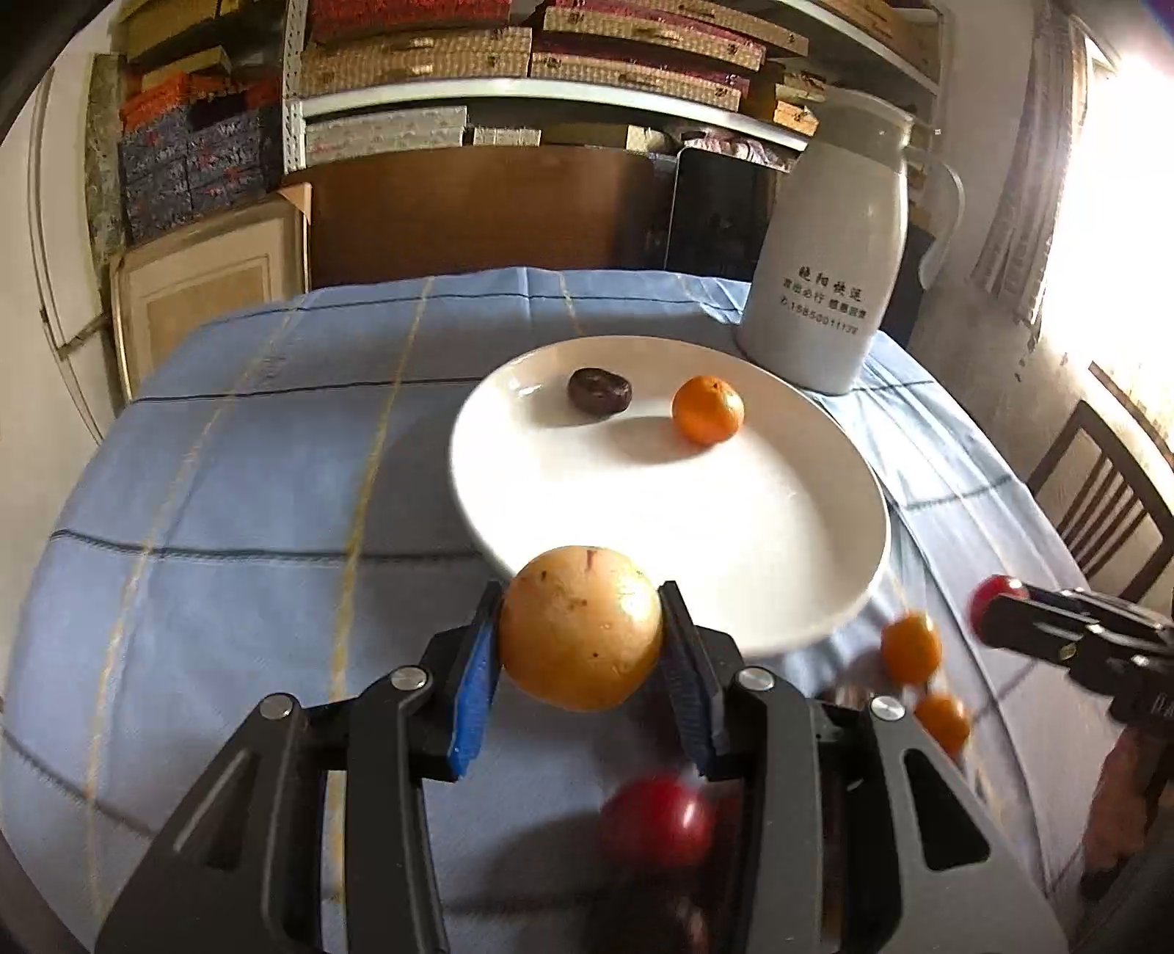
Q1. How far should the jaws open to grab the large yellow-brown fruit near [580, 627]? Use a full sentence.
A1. The real-world width of the large yellow-brown fruit near [580, 627] is close to 39 millimeters.

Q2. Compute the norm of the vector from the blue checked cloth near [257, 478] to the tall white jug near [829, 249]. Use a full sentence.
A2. Taking depth into account, the blue checked cloth near [257, 478] and the tall white jug near [829, 249] are 473 millimeters apart.

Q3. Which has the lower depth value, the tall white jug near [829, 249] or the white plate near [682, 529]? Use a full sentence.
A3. When the tall white jug near [829, 249] and the white plate near [682, 529] are compared by distance to the camera, the closer is the white plate.

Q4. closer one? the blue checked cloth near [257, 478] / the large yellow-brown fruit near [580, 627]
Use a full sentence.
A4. For the blue checked cloth near [257, 478] versus the large yellow-brown fruit near [580, 627], closer to the camera is the large yellow-brown fruit.

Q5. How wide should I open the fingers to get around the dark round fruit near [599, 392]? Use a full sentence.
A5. From the image, the width of the dark round fruit near [599, 392] is estimated at 43 millimeters.

